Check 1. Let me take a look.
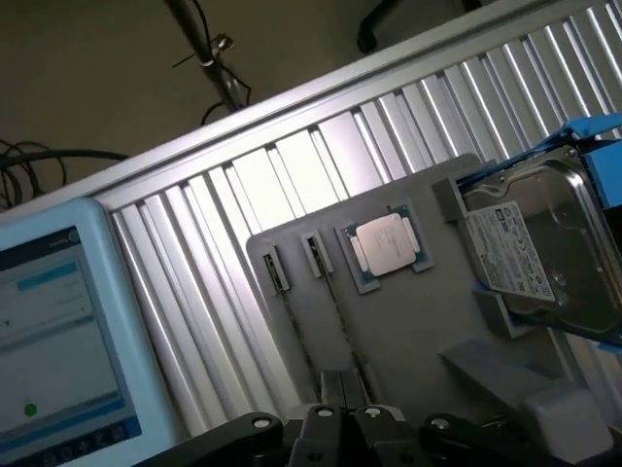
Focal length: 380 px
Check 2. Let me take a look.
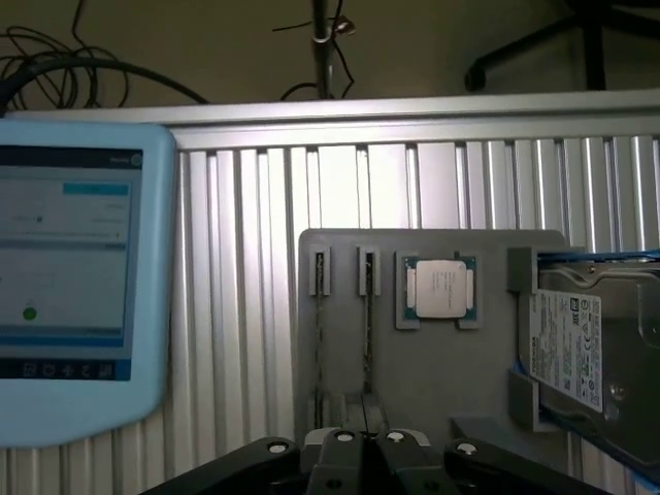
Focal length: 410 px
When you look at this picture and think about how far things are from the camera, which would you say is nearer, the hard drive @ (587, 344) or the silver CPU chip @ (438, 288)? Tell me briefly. Closer: the hard drive
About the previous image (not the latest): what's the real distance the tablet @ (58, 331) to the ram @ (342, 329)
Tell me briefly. Looks like 8.6 inches.
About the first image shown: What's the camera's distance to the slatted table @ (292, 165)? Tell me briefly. 12.8 inches.
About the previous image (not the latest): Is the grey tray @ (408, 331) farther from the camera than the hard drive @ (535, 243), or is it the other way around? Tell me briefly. The grey tray lies farther out.
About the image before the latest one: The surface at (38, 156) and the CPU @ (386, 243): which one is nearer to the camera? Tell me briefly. Pretty sure it's the CPU @ (386, 243).
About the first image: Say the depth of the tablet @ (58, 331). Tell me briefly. I'd say 11.3 inches.
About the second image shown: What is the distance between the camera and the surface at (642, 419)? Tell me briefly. About 7.3 inches from the camera.
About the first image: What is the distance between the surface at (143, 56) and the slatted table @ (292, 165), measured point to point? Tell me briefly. Approximately 46.1 inches.
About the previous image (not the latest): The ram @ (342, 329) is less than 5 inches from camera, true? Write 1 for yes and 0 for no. 0
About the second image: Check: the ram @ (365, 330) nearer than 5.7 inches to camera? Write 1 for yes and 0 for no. 0
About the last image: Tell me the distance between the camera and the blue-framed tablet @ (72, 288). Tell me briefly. Approximately 11.2 inches.
